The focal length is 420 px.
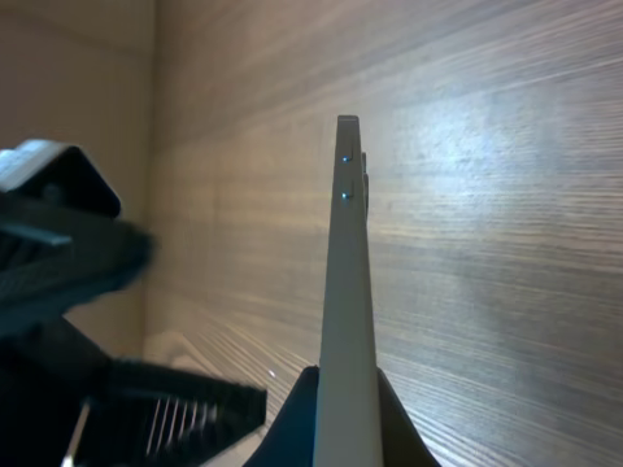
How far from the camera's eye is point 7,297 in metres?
0.085

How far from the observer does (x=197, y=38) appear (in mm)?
592

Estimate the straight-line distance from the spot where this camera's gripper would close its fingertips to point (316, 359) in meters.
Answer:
0.301

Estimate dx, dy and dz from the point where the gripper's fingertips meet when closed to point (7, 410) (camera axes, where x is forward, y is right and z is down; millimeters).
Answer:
(62, -114, 28)

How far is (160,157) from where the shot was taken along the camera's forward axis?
692 millimetres

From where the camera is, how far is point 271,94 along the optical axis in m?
0.445

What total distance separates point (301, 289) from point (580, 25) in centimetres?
29.3

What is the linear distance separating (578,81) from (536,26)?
0.044 meters

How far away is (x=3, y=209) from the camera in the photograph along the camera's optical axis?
0.098 metres

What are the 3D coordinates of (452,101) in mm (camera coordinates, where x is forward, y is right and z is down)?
(275, 95, -88)

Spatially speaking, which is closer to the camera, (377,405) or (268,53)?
(377,405)

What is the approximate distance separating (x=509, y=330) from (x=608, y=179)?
10.0 centimetres

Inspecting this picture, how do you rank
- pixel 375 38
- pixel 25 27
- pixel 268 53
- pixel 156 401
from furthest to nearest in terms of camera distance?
pixel 25 27, pixel 268 53, pixel 375 38, pixel 156 401

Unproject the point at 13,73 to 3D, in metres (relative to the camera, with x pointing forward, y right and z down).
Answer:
(0.625, -0.420, -0.227)

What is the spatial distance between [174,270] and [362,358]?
0.611 m

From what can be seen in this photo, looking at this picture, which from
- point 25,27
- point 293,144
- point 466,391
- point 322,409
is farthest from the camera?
point 25,27

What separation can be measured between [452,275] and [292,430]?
0.229m

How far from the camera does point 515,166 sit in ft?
0.789

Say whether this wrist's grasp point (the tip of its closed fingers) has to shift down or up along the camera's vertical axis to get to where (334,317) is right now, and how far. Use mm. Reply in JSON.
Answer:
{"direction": "up", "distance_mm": 19}

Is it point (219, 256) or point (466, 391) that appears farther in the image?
point (219, 256)

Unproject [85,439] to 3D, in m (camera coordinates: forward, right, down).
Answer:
(0.170, -0.088, 0.080)

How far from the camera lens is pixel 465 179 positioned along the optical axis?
10.48 inches

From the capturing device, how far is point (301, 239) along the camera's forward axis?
15.80 inches

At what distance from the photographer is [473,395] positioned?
0.261 m

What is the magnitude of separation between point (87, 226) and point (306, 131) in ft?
1.051

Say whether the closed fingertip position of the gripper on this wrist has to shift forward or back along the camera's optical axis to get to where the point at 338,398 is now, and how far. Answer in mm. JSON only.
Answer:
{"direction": "back", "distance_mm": 30}

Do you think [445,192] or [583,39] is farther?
[445,192]
